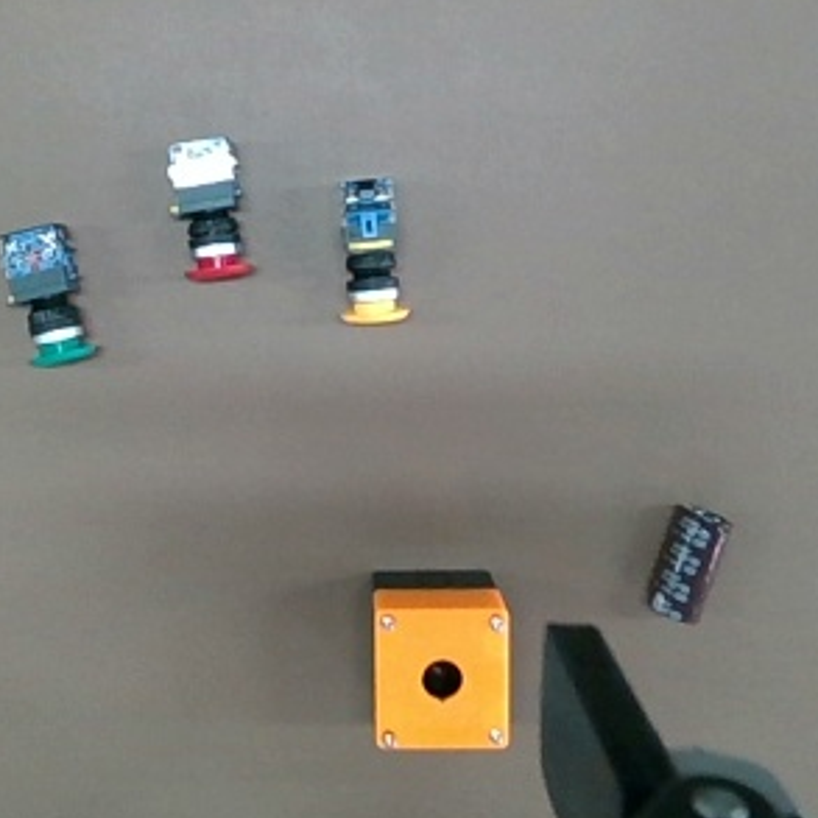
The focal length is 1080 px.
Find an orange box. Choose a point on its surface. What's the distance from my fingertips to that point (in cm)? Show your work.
Where the fingertips would meet: pixel (237, 651), depth: about 16.4 cm
Orange box: pixel (442, 623), depth: about 58.1 cm
Forward = object depth - fingertip depth = 58.1 - 16.4 = 41.7 cm
Right of the fingertips: about 8.3 cm
Down from the fingertips: about 13.7 cm
Distance = sqrt(forward^2 + right^2 + down^2) = sqrt(41.7^2 + 8.3^2 + 13.7^2) = 44.7 cm
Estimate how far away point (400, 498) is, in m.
0.639
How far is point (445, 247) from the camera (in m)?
0.630
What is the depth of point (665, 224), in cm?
62.6
